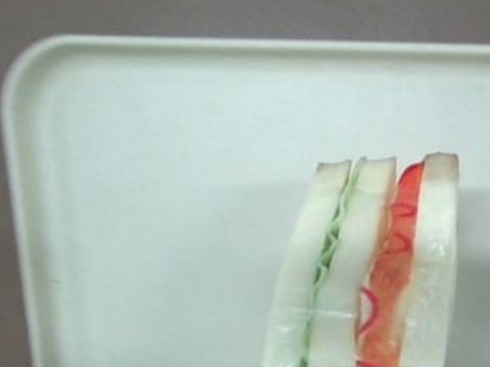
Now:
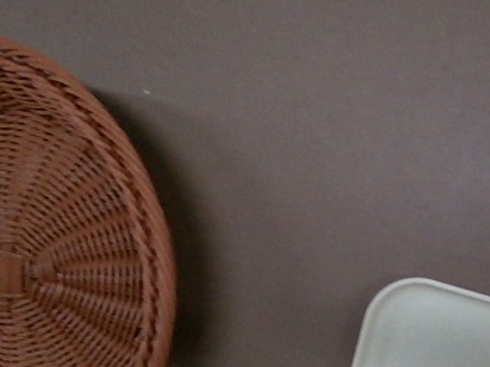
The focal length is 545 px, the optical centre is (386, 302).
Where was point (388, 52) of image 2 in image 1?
out of view
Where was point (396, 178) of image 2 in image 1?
out of view
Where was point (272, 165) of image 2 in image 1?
out of view
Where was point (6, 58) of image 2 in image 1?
out of view
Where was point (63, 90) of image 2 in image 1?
out of view
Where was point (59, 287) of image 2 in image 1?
out of view
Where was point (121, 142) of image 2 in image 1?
out of view
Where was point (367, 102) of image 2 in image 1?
out of view
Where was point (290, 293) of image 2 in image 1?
out of view
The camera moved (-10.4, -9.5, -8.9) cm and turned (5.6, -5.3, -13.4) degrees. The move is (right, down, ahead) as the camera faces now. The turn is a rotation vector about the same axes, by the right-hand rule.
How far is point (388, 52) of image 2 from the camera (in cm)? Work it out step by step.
Same point in image 1: out of view, so can't triangulate
Depth ~ 32.6 cm
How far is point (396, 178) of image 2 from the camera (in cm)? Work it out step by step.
Same point in image 1: out of view, so can't triangulate
Depth ~ 33.3 cm
